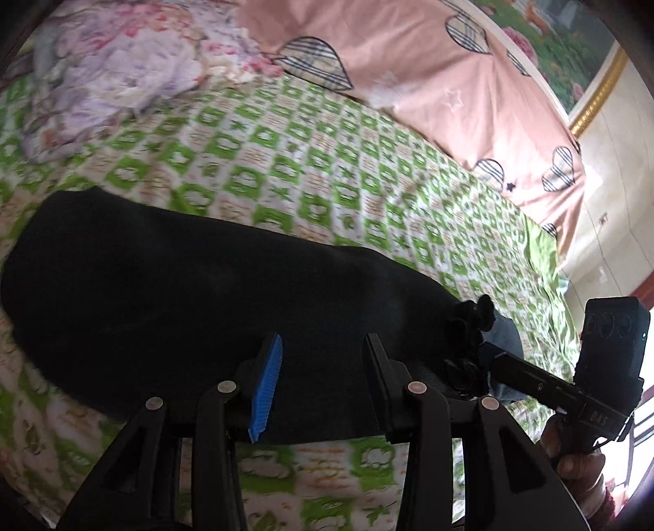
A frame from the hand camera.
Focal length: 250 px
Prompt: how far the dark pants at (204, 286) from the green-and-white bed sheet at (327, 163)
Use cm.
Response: 25.2cm

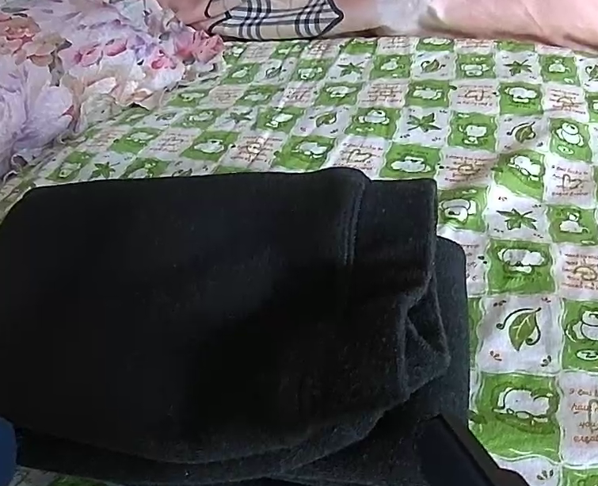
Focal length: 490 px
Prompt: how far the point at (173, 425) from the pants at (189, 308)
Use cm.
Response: 4.8cm

